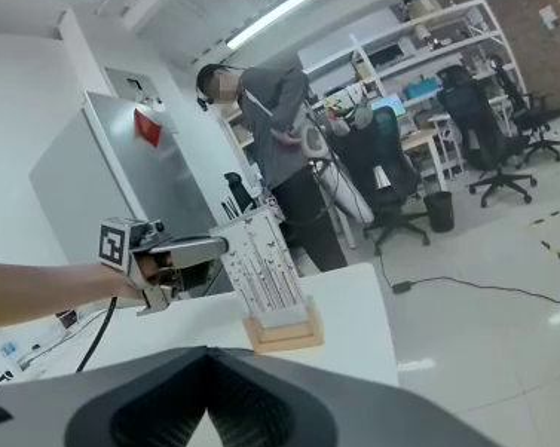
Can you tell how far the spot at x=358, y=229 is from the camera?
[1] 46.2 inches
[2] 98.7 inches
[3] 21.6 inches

2

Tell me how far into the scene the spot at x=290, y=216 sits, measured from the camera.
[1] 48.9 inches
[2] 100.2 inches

1

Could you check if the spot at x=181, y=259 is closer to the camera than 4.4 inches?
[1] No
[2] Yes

1

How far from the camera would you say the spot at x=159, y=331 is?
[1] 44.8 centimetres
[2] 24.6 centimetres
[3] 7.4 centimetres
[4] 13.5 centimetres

1

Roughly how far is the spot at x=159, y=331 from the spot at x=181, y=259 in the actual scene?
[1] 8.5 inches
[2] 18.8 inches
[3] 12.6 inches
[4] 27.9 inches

3

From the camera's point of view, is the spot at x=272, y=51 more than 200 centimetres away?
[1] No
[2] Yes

2

